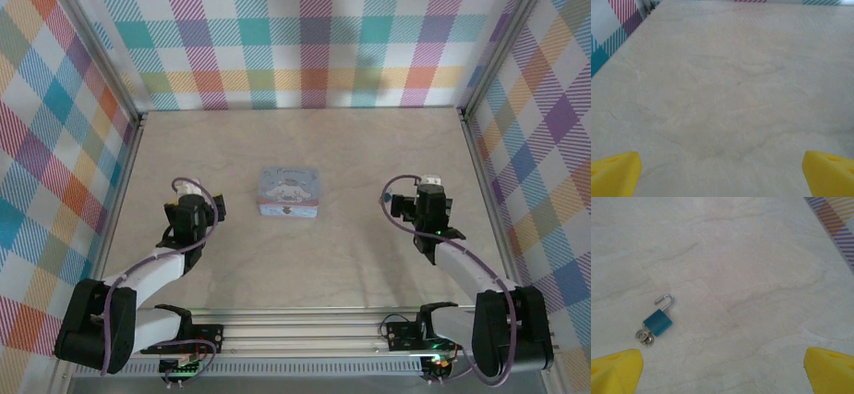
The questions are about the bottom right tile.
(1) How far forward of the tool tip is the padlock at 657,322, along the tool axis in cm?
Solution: Roughly 8.6cm ahead of the tips.
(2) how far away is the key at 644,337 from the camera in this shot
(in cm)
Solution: Roughly 18.6cm from the viewpoint.
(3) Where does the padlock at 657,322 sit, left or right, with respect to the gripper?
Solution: Looks like left.
